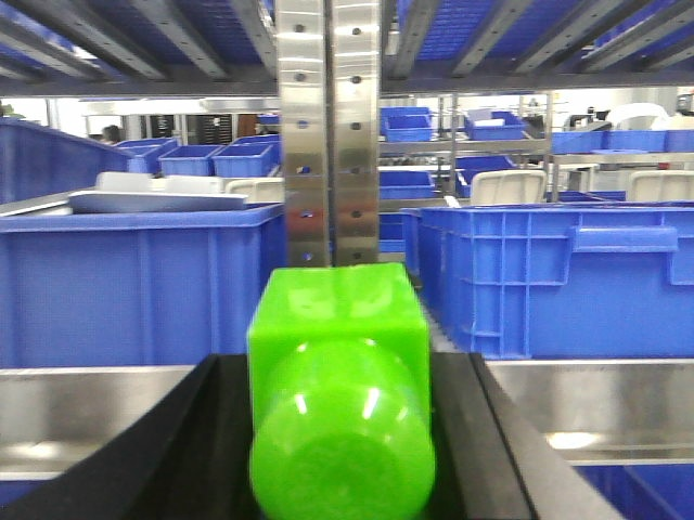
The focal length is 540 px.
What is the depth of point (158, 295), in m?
0.515
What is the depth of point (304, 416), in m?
0.078
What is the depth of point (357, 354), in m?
0.087
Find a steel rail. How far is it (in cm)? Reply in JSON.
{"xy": [65, 412], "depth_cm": 50.2}
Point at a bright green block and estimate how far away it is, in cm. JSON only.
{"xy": [336, 314], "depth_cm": 9.5}
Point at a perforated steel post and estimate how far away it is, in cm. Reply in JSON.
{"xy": [325, 130], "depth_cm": 60.2}
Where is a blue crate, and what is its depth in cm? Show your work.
Position in the image: (130, 287)
Endpoints: (138, 214), (145, 364)
Apparent span = √((145 - 138)² + (364 - 214)²) = 150 px
Actual span ≈ 14.4 cm
Depth = focal length × actual span / apparent span = 540 × 14.4 / 150 = 51.8 cm
